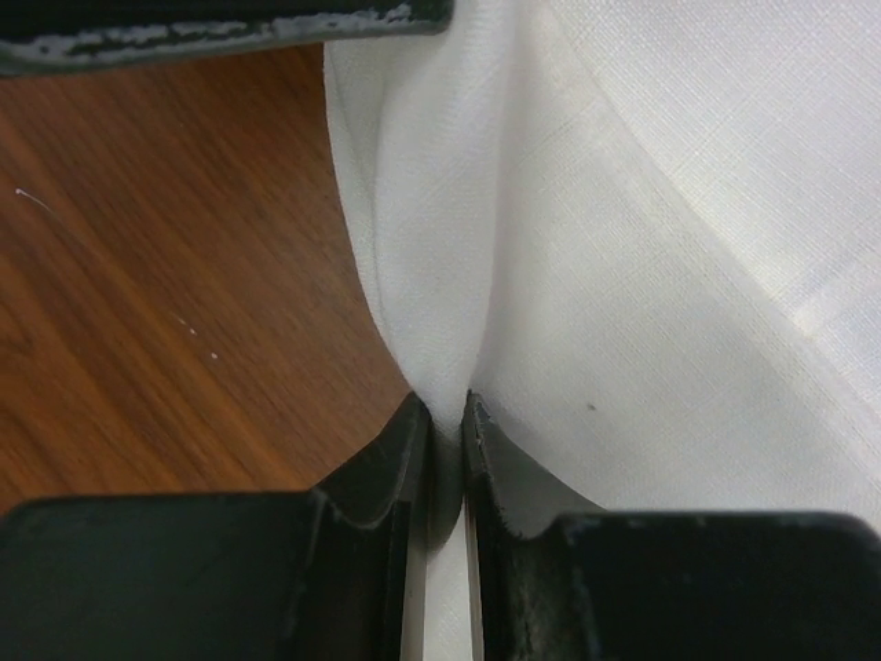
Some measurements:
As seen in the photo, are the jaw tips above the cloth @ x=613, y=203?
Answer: Nope
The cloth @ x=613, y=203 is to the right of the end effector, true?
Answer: Yep
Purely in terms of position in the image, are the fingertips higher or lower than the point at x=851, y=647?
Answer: Higher
